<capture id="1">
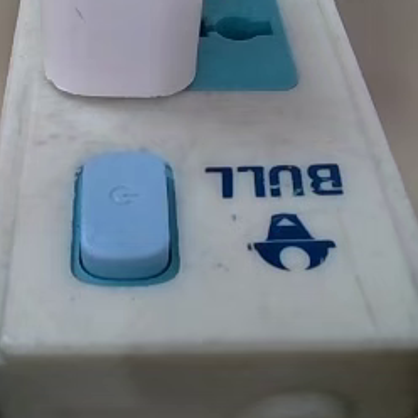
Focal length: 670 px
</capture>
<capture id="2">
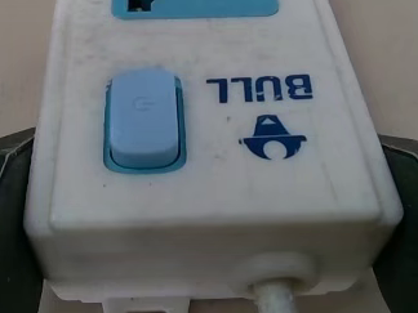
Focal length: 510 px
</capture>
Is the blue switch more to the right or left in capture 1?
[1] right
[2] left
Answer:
2
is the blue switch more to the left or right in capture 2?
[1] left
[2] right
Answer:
1
